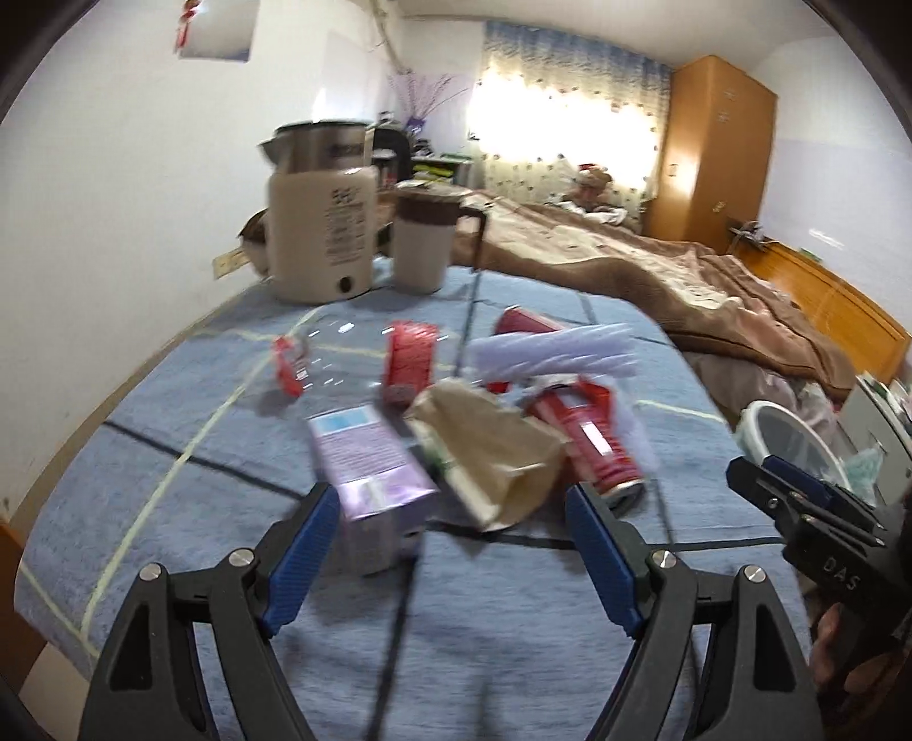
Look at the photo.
With respect to the camera, is the cream electric kettle @ (321,217) moved farther or closer when it's brought to the wooden wardrobe @ (707,176)?
A: closer
B: farther
-> B
Robot gripper fingers open to 2.6 inches: is the red can @ (413,341) too wide to fit between them?
A: Yes
B: No
-> B
From the wooden wardrobe @ (707,176) to the red can @ (413,341): what is the 3D move in camera-relative left/right, up/down and forward/back?
A: right by 61.5 inches / down by 49.6 inches / back by 44.9 inches
B: left by 61.5 inches / down by 49.6 inches / back by 44.9 inches
C: right by 61.5 inches / up by 49.6 inches / back by 44.9 inches
D: left by 61.5 inches / up by 49.6 inches / back by 44.9 inches
-> B
Seen in the photo, is the wooden wardrobe @ (707,176) positioned left or right of the cream electric kettle @ (321,217)?
A: right
B: left
-> A
If someone slid the red can @ (413,341) over to the cream electric kettle @ (321,217), would it travel up or down in the frame?
A: up
B: down
-> A
